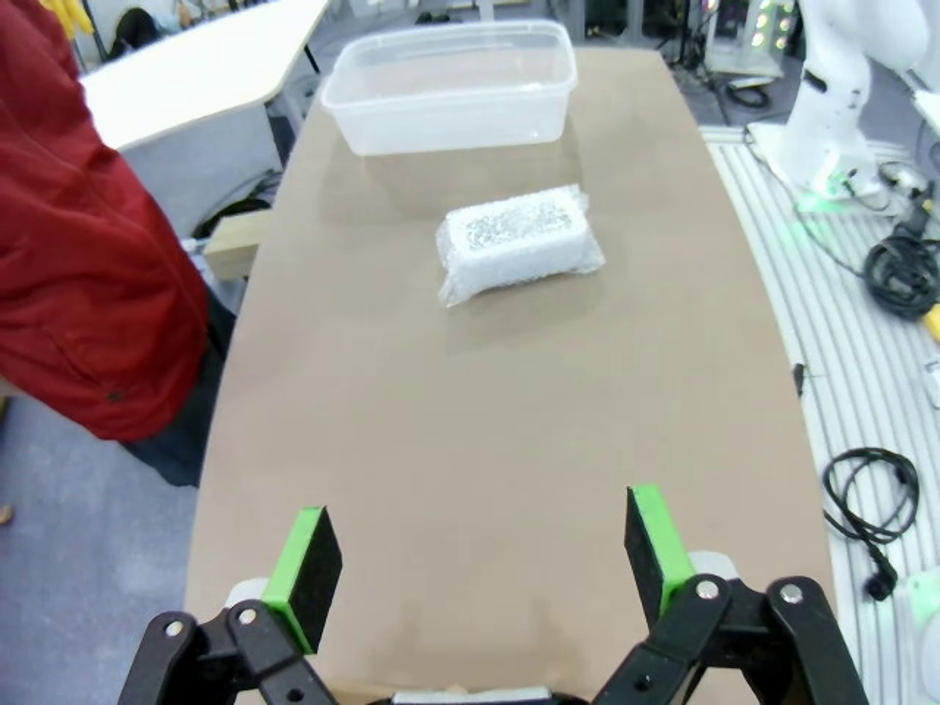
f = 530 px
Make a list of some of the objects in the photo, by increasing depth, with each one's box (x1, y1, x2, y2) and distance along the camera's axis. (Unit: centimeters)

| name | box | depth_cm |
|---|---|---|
| coiled black cable | [822, 446, 919, 601] | 44.2 |
| bubble wrapped package | [436, 185, 605, 307] | 52.1 |
| coiled black cable | [862, 228, 940, 320] | 63.6 |
| clear plastic container | [322, 21, 577, 156] | 72.1 |
| white table | [82, 0, 328, 151] | 96.7 |
| coiled black cable | [724, 84, 773, 112] | 209.0 |

